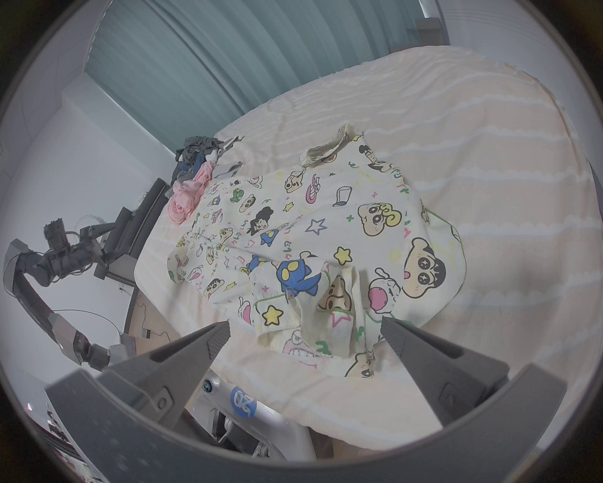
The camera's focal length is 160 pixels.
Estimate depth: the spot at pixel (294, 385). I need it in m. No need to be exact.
That's 0.16 metres.
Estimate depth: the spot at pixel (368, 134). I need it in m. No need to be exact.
That's 0.28 metres.
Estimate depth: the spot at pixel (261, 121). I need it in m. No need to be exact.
That's 0.70 metres.
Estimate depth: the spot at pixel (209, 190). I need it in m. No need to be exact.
That's 0.49 metres.
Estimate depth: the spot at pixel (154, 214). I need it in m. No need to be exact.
That's 1.84 metres.
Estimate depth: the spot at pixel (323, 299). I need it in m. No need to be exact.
That's 0.15 metres.
